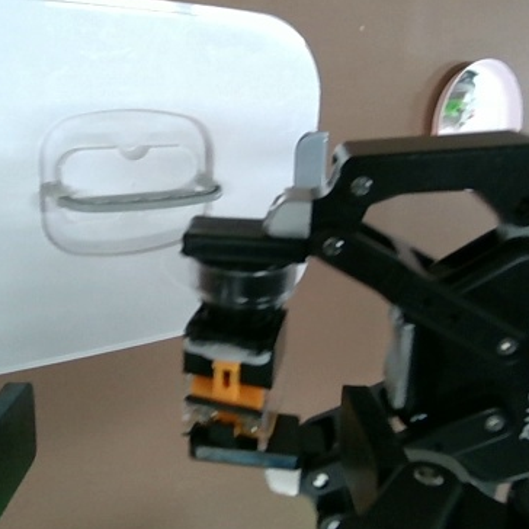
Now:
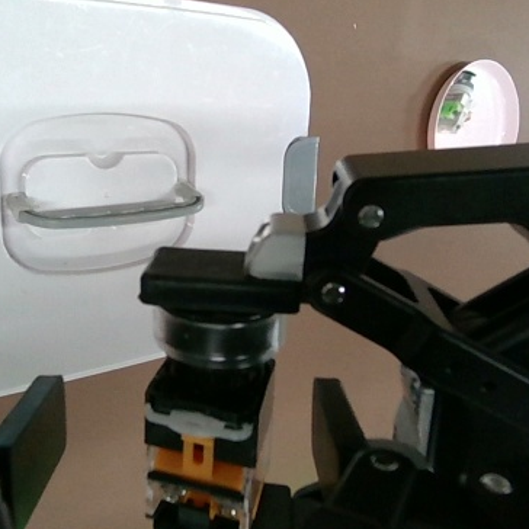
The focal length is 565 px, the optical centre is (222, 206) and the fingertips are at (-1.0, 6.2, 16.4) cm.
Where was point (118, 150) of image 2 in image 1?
[144, 143]
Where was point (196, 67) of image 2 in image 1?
[215, 68]
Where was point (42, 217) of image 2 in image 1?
[78, 202]
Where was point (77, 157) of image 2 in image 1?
[108, 150]
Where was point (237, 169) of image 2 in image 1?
[252, 161]
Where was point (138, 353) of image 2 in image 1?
[162, 330]
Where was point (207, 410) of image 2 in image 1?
[234, 341]
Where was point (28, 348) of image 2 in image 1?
[66, 322]
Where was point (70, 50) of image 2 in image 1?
[102, 53]
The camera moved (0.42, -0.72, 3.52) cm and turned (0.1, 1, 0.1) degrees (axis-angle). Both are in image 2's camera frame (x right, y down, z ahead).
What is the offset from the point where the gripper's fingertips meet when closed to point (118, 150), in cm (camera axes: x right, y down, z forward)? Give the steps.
Same point in image 1: (144, 143)
Lens distortion: small
Corrected for the turn = (144, 143) rotated by (-0.1, -1, -0.1) degrees = (134, 144)
Disparity in x = 134 - 118 = 16 px
Pixels from centre = 134 - 222 = -88 px
Depth = (focal length × move right - pixels from centre × move ahead) / disparity = (565 × 0.42 - (-88) × 3.52) / 16 = (237.3 - (-309.76)) / 16 = 547.06 / 16 = 34.2 cm
Right of the camera = (x - centre x) × depth / focal length = (118 - 222) × 34.2 / 565 = -6.3 cm
Down from the camera = (y - centre y) × depth / focal length = (150 - 206) × 34.2 / 565 = -3.4 cm
From the fingertips = (right, down, depth) - fingertips = (-6.3, -3.4, 34.2) - (-1.0, 6.2, 16.4) = (-5.3, -9.6, 17.8) cm
Is that point where the fingertips would close? no
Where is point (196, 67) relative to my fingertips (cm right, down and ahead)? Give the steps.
Same point in image 1: (215, 68)
Lens distortion: small
Corrected for the turn = (215, 68) rotated by (-0.1, -1, -0.1) degrees = (205, 69)
Disparity in x = 205 - 196 = 9 px, too small to triangulate
Depth by eye ≈ 36.2 cm
Right of the camera = (x - centre x) × depth / focal length = (196 - 222) × 36.2 / 565 = -1.7 cm
Down from the camera = (y - centre y) × depth / focal length = (67 - 206) × 36.2 / 565 = -8.9 cm
From the fingertips = (right, down, depth) - fingertips = (-1.7, -8.9, 36.2) - (-1.0, 6.2, 16.4) = (-0.7, -15.1, 19.8) cm
Is that point where the fingertips would close? no
